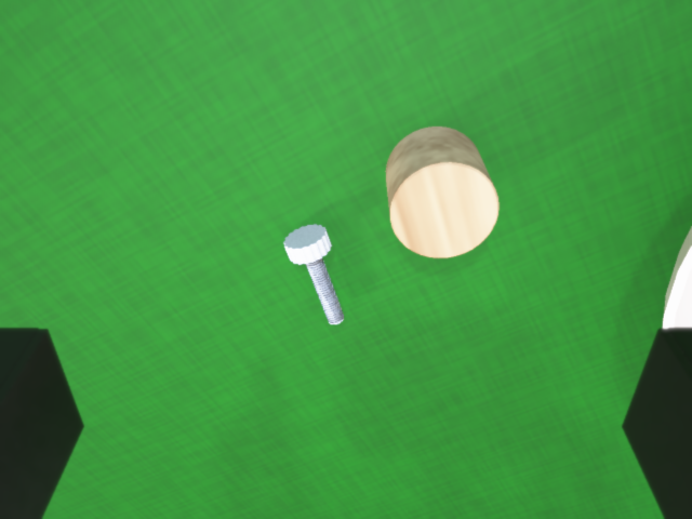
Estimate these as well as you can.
right shift needed to reach the bolt @ <310, 253>?
Answer:
No
Within 1 centimetre, is the end effector aimed at the cylinder @ <440, 193>?
Answer:
No
Does the end effector need a leftward or rightward shift to align with the spot at pixel <170, 487>?
Answer:
Left
Please say whether the spot at pixel <89, 12> lies to the right of the robot's hand.
Answer:
No
How far should you strafe to line up with the spot at pixel <26, 95> in centimetres? No need to be exact. Write numbers in words.
Answer:
Left ten centimetres
